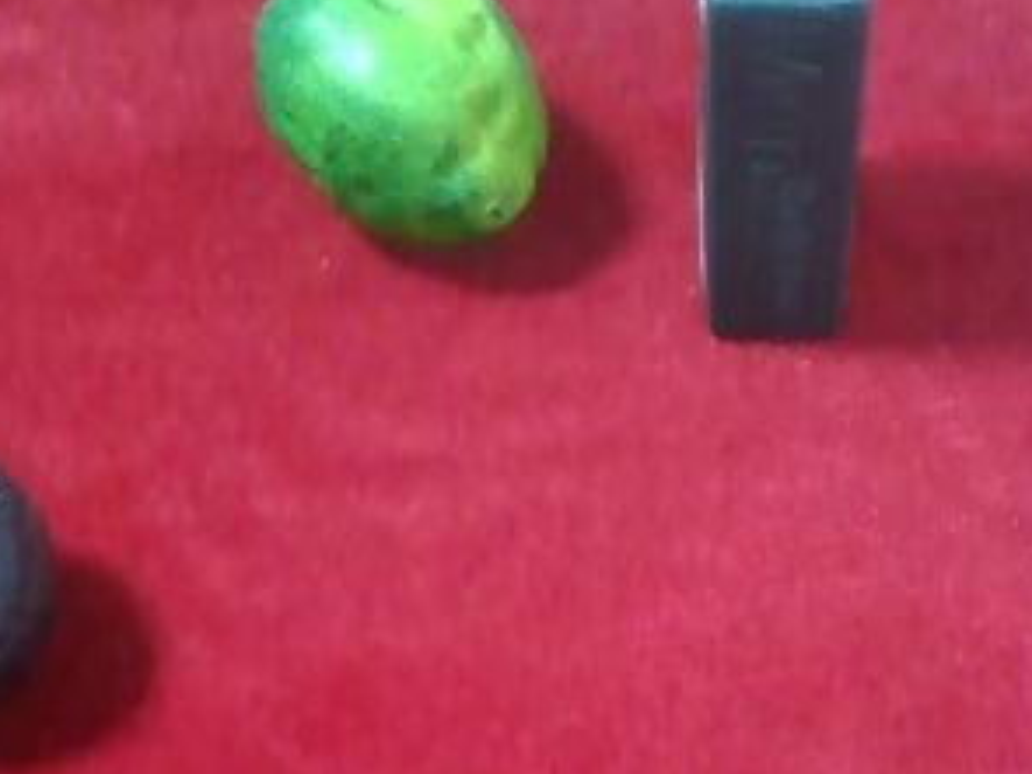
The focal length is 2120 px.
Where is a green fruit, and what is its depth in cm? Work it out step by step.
Position in the image: (400, 92)
Edge pixels: (317, 181), (495, 2)
Size in pixels = √((495 - 317)² + (181 - 2)²) = 252 px
Real size ≈ 6.0 cm
Depth = focal length · real size / size in pixels = 2120 · 6.0 / 252 = 50.5 cm
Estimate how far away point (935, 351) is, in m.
0.505
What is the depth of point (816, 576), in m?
0.468
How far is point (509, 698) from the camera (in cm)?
45.3
